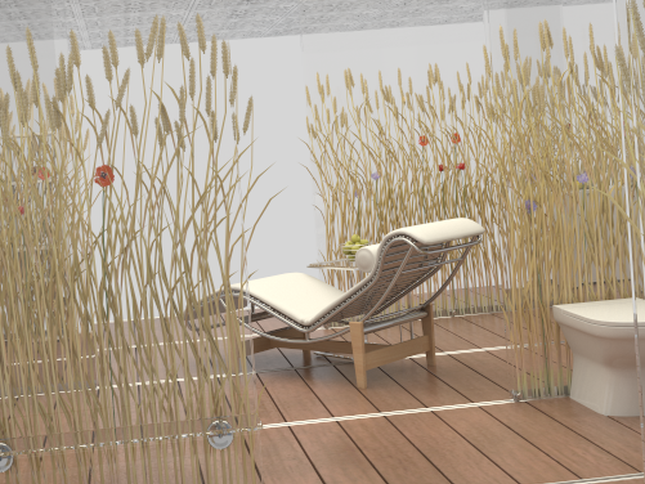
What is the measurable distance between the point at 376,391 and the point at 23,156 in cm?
263

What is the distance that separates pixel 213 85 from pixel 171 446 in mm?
1213

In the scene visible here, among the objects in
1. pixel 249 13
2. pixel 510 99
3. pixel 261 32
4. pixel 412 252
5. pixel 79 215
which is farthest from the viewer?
pixel 261 32

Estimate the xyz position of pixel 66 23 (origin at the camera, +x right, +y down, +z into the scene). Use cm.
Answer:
(-84, -71, 366)

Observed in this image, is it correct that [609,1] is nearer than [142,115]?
No

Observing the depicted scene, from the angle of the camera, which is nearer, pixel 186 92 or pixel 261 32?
pixel 186 92

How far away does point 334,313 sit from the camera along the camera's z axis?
5.93 metres

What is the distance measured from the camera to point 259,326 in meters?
8.15

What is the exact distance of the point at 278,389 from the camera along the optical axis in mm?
5959

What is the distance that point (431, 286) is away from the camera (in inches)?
309

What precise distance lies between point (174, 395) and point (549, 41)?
99.7 inches

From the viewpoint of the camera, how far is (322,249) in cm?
769

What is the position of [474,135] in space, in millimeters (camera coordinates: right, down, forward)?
(1024, -722, 7814)

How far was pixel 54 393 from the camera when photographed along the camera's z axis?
3747 millimetres

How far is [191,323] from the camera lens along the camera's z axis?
3809 mm

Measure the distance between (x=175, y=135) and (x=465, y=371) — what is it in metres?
2.85

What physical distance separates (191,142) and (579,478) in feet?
6.05

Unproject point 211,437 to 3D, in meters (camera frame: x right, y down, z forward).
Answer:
(-0.37, 0.65, 3.84)

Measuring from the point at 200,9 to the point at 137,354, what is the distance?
1.17 metres

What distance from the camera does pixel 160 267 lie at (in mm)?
3777

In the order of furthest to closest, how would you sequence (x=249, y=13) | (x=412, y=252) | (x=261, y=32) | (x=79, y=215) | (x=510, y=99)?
(x=261, y=32) > (x=249, y=13) > (x=412, y=252) > (x=510, y=99) > (x=79, y=215)

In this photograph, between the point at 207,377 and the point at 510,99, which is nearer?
the point at 207,377

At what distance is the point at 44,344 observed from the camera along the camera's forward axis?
3729 millimetres
